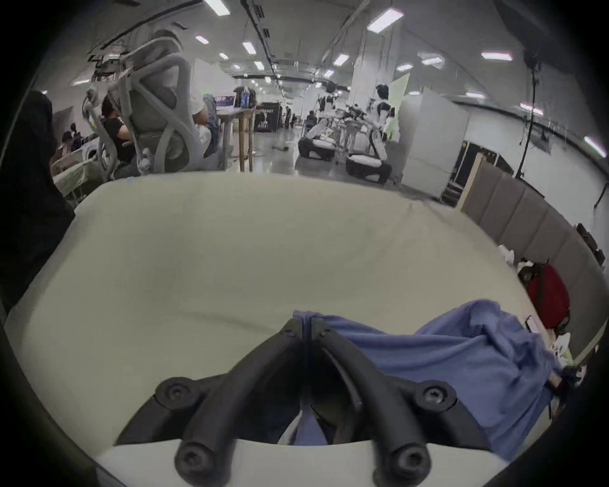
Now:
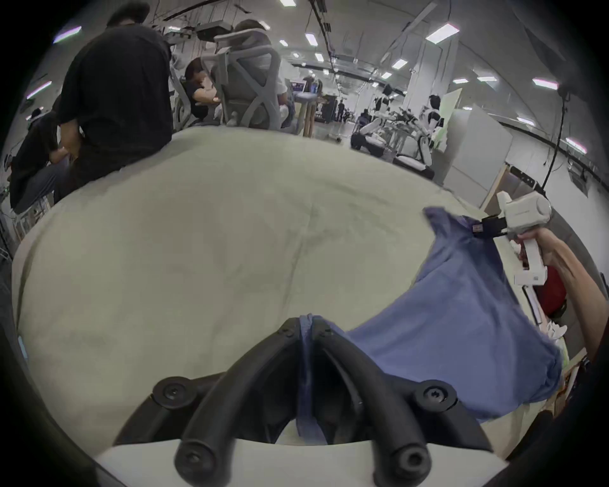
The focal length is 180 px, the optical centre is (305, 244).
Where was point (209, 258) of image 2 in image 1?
out of view
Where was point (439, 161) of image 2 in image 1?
[394, 153]
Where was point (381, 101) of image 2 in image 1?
[324, 100]
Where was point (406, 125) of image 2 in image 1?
[355, 121]
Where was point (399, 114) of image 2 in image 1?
[345, 111]
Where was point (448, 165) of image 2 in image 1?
[404, 156]
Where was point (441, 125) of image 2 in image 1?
[392, 115]
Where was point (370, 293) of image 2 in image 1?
out of view
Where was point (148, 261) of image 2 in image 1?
out of view
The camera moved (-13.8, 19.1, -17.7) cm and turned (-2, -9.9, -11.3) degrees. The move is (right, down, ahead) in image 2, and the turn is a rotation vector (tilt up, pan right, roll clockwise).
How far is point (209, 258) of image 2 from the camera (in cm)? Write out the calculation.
Same point in image 1: out of view, so can't triangulate
Depth by eye ≈ 18.7 cm
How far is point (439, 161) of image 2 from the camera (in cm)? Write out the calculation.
Same point in image 1: (394, 153)
Lens distortion: too large to triangulate
Depth by eye ≈ 251.2 cm
